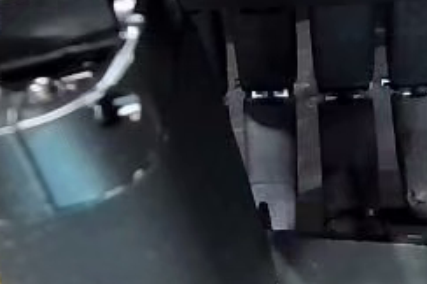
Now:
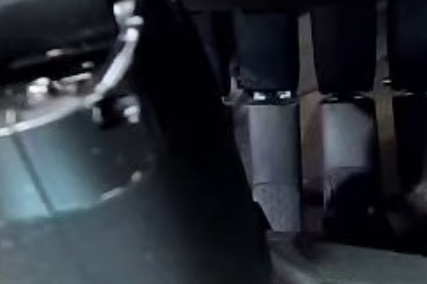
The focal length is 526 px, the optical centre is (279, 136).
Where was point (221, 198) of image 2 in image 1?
on the gripper
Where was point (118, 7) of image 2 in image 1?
on the gripper
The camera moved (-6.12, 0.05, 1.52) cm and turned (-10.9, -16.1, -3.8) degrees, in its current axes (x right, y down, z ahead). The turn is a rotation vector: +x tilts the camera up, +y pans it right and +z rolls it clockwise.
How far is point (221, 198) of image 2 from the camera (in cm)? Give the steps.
In image 1: it moves with the camera, so can't triangulate
Depth by eye ≈ 6.6 cm
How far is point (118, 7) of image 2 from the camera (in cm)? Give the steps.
In image 1: it moves with the camera, so can't triangulate
Depth by eye ≈ 5.8 cm
